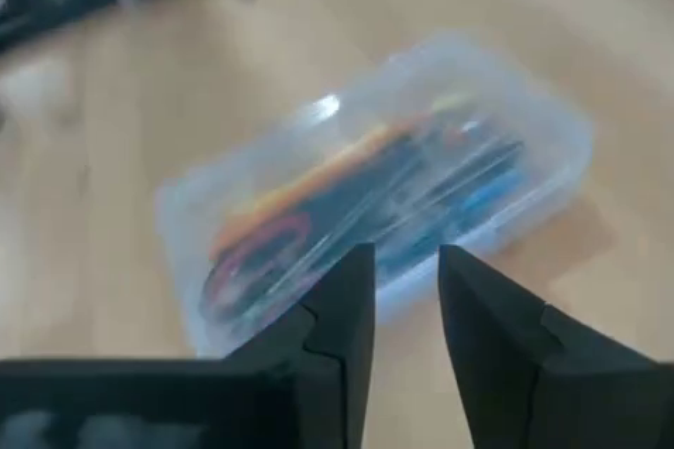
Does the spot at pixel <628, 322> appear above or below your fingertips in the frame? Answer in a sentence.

The spot at pixel <628, 322> appears below the fingertips in the frame.

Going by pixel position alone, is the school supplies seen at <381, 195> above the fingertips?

Yes.

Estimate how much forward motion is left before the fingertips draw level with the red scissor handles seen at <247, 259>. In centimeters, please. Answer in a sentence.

Along where the gripper points, the separation between its tips and the red scissor handles seen at <247, 259> is 15.0 cm.

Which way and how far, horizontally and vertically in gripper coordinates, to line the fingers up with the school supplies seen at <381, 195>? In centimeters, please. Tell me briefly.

Go 0.2 cm to the left and 4.4 cm down.

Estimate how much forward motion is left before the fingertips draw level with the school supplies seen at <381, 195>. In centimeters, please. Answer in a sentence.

Along where the gripper points, the separation between its tips and the school supplies seen at <381, 195> is 17.0 cm.

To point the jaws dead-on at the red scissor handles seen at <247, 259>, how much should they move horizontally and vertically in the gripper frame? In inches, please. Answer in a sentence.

It's 3.3 in to the left and 3.0 in down in the gripper's frame.

